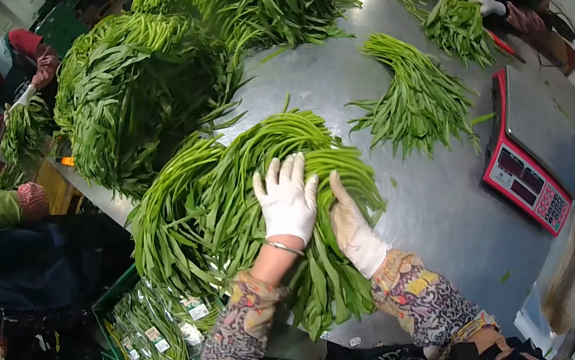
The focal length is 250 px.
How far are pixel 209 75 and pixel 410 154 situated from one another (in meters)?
0.47

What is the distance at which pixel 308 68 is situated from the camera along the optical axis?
54.9 cm

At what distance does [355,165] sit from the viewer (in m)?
0.40

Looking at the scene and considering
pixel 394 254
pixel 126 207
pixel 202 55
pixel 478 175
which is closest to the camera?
pixel 394 254

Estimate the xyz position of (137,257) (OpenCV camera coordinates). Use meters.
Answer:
(-0.299, 0.149, 0.406)

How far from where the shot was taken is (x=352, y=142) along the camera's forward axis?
1.553 feet

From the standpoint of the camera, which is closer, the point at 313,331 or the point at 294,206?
the point at 294,206

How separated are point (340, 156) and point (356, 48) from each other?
343mm

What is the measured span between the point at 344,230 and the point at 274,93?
354 mm

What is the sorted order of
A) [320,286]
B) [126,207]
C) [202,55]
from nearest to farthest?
[320,286]
[202,55]
[126,207]

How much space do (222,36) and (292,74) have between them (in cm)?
23.4

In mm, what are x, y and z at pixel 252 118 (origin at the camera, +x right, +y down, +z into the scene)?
(-76, -135, 529)

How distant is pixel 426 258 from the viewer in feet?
1.26

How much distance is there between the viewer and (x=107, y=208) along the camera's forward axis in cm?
54.7

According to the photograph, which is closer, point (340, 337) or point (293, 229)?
point (293, 229)

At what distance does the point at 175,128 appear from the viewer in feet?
1.69

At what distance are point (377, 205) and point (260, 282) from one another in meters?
0.24

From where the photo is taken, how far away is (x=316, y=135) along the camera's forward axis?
1.454ft

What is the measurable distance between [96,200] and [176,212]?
380 millimetres

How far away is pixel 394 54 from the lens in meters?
0.46

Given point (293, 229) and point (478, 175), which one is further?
point (478, 175)

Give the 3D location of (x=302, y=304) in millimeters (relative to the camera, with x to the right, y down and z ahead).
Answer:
(27, 213, 384)

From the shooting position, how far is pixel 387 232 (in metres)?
0.41
